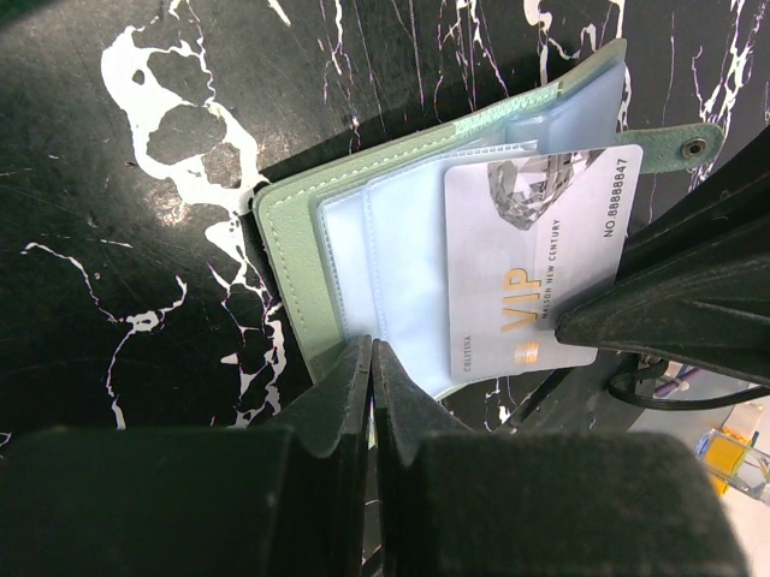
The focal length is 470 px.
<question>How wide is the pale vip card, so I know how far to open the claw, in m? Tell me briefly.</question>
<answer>Just about 0.051 m.</answer>
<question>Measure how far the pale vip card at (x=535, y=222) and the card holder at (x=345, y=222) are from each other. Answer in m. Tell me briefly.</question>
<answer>Approximately 0.053 m.</answer>
